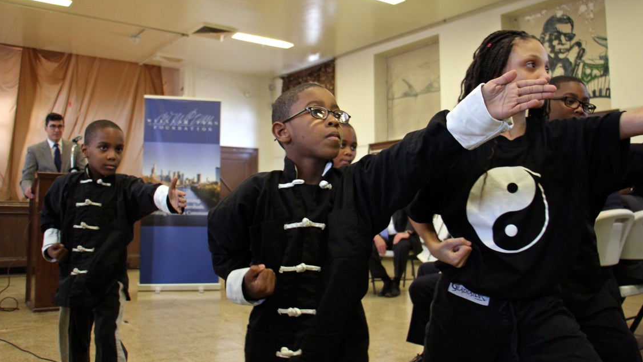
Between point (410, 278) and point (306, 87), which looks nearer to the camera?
point (306, 87)

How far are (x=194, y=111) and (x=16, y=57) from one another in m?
5.38

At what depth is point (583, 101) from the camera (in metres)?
2.27

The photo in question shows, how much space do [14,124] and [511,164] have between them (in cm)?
1036

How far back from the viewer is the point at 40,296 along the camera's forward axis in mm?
5116

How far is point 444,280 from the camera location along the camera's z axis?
5.40ft

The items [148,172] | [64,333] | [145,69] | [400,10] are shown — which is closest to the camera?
[64,333]

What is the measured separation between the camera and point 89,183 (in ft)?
9.30

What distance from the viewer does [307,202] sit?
161 centimetres

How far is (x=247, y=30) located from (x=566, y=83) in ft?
25.2

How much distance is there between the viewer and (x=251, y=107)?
1254 centimetres

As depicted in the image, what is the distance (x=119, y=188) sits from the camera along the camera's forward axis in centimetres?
287

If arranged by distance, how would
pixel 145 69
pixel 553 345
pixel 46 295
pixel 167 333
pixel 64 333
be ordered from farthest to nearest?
pixel 145 69 → pixel 46 295 → pixel 167 333 → pixel 64 333 → pixel 553 345

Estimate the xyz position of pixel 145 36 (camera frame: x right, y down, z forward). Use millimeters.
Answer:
(-3226, -2645, 9571)

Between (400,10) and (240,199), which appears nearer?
(240,199)

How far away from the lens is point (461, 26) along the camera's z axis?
8.46 m

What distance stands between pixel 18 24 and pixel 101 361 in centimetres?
834

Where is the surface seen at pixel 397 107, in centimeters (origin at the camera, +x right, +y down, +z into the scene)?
(146, -142, 1001)

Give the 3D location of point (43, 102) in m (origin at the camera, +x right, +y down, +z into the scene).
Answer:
(-5.32, -1.51, 10.04)

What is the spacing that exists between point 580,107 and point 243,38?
8153mm

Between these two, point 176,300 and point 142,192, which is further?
point 176,300

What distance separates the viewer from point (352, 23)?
8827 millimetres

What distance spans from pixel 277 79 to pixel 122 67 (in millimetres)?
3542
